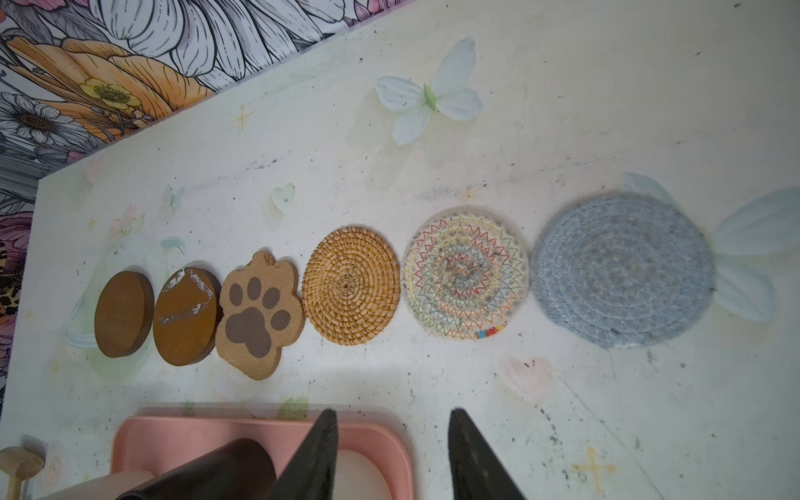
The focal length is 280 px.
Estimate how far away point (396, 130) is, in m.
0.285
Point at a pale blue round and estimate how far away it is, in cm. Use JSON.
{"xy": [623, 271], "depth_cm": 19.8}
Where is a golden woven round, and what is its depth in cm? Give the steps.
Pixel: (351, 278)
Edges: (326, 337), (377, 235)
Apparent size = sqrt((377 - 326)**2 + (337 - 235)**2) = 114 px
Physical size ~ 10.5 cm
Distance = focal length * physical size / apparent size = 280 * 10.5 / 114 = 25.8 cm
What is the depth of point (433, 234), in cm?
24.8
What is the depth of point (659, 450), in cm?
18.1
